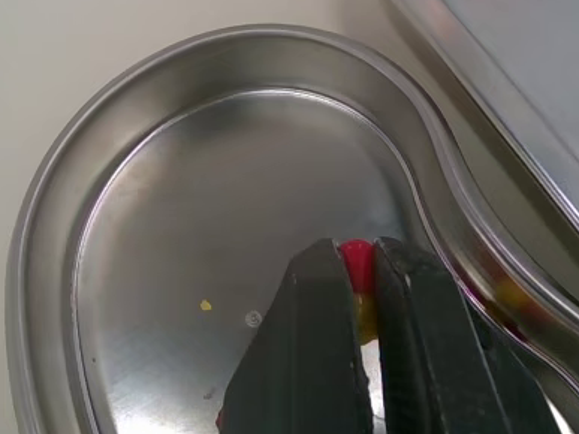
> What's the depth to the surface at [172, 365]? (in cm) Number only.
15.2
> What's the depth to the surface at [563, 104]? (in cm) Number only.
17.3
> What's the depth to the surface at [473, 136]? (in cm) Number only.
16.0
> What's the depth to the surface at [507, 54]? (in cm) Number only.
18.2
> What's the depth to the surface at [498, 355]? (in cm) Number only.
6.7
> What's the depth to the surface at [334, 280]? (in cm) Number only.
7.9
